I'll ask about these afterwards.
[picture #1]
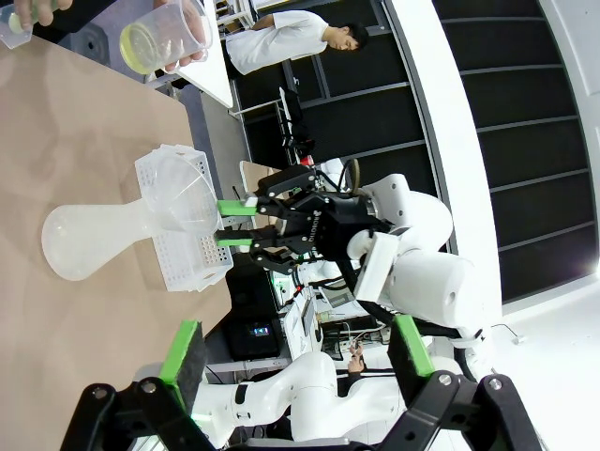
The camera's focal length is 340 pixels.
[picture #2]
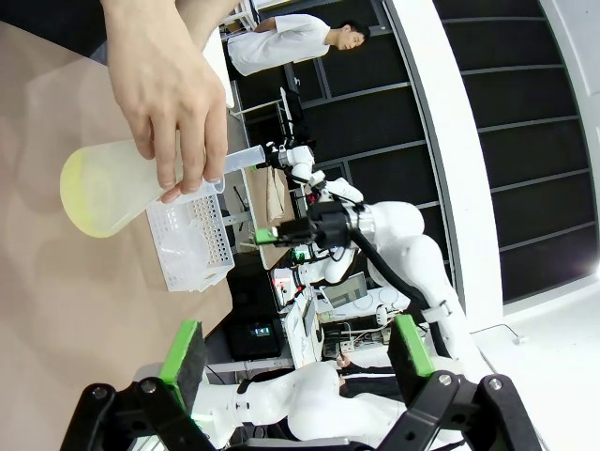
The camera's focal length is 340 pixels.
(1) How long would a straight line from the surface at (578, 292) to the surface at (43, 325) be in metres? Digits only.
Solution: 5.68
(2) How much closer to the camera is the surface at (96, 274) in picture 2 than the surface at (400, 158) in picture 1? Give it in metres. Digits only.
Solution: 3.93
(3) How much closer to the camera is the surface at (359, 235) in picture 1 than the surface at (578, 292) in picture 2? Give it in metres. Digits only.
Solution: 3.39
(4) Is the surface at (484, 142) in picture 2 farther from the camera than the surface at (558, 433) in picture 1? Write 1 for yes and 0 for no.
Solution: 1
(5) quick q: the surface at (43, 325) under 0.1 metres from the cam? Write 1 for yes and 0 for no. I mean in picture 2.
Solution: 0
